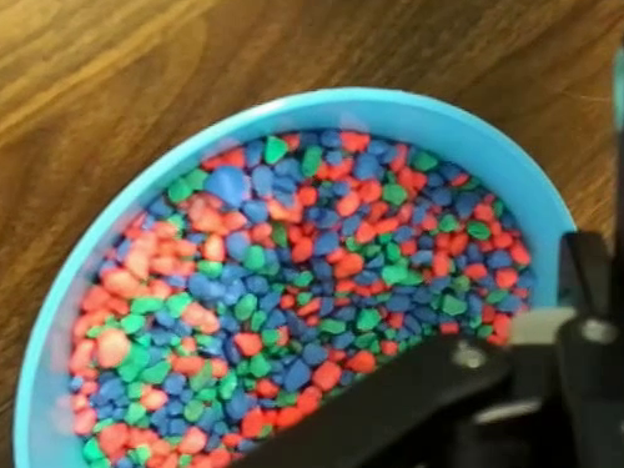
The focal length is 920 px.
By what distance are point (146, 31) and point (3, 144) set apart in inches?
2.07

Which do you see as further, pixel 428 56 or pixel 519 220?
pixel 428 56

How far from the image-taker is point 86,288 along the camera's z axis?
0.833 ft

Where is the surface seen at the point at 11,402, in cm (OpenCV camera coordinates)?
(-9.1, 5.2, 30.2)

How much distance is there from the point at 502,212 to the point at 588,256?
14.2cm

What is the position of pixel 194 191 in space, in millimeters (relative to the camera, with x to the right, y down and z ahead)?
(-31, -12, 258)

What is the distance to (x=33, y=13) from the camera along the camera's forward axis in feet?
0.898

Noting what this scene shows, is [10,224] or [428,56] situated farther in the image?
[428,56]

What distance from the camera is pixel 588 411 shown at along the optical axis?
9.9 cm

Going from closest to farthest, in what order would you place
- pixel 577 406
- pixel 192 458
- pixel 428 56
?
pixel 577 406
pixel 192 458
pixel 428 56

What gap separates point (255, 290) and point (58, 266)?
0.064m

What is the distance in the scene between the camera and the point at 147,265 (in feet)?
0.850

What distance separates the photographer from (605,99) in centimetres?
35.5

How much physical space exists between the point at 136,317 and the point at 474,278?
106 mm

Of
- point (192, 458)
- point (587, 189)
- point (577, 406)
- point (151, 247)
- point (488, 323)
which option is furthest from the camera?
point (587, 189)

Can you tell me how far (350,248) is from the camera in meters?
0.283

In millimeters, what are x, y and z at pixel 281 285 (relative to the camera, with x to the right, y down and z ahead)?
(-8, 15, 278)

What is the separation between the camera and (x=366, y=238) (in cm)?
28.3

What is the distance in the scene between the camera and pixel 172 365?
10.69 inches

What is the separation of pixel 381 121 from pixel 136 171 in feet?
0.267

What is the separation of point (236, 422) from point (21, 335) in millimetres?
71

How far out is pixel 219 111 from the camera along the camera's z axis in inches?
11.85

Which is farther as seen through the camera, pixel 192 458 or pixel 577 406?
pixel 192 458
